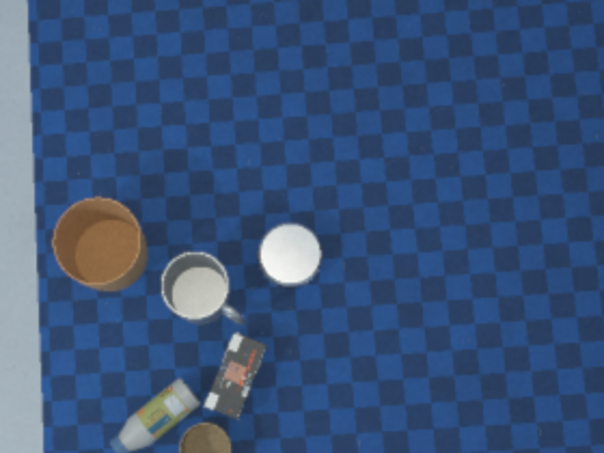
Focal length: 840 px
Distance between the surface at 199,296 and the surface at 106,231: 15.6 cm
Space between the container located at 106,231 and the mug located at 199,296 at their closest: 3.9 cm
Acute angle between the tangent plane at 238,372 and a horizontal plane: 0 degrees
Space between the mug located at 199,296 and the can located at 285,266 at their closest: 4.7 cm
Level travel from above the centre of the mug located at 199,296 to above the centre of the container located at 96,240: 13.4 cm
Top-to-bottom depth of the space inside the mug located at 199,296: 9.7 cm
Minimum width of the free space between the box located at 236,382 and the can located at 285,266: 8.0 cm
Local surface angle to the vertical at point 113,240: 90 degrees
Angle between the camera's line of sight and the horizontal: 78 degrees
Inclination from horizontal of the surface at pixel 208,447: 0 degrees
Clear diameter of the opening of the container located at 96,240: 10.6 cm
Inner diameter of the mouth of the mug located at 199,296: 7.8 cm
